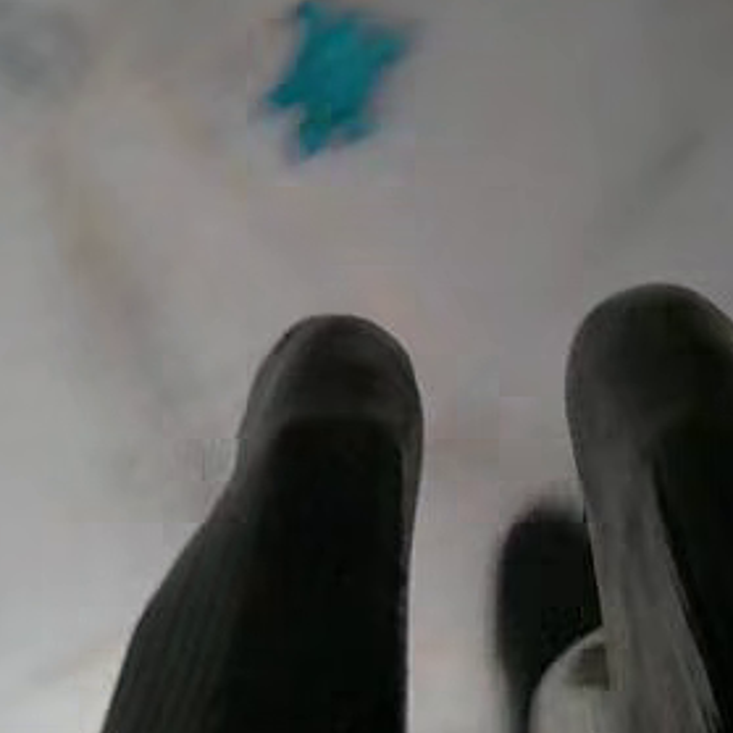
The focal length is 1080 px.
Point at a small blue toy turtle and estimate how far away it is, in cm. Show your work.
Position in the image: (348, 51)
Opposite edges: (299, 155), (359, 12)
Apparent span = sqrt((359 - 299)^2 + (155 - 12)^2) = 155 px
True span: about 9.3 cm
Depth = focal length * true span / apparent span = 1080 * 9.3 / 155 = 64.8 cm
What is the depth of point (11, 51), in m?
0.666
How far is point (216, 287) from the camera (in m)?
0.647
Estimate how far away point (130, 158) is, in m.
0.651
